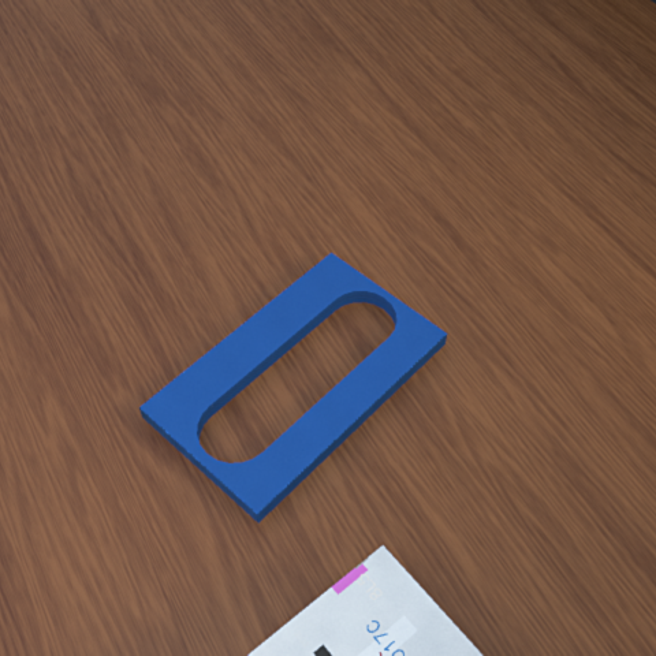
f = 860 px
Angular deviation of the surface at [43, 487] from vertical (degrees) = 90°
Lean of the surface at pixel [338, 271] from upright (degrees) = 90°
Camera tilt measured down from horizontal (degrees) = 53°
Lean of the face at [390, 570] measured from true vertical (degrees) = 90°
